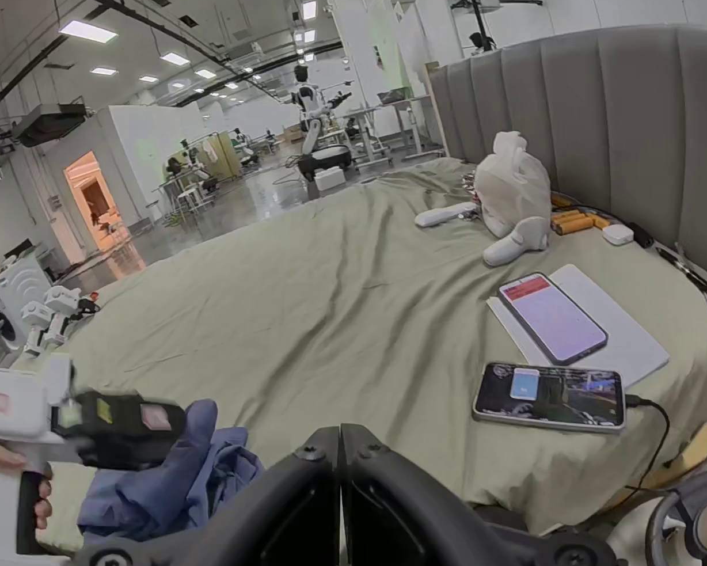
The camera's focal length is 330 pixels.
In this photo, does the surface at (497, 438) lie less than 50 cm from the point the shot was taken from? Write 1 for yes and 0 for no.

1

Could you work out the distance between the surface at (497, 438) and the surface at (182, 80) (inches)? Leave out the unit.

339.0

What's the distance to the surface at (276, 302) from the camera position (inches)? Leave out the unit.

23.5

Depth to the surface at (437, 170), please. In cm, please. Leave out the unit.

102.4

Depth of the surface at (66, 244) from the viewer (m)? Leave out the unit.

5.547

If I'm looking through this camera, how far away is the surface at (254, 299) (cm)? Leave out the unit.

63.4

